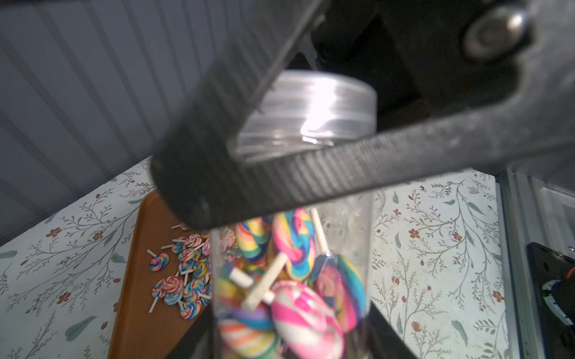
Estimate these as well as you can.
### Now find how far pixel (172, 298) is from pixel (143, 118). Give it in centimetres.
roughly 36.2 centimeters

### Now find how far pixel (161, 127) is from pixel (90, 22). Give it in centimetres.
roughly 20.3 centimeters

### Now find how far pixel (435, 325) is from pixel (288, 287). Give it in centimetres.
roughly 34.4 centimeters

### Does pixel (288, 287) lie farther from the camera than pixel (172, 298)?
no

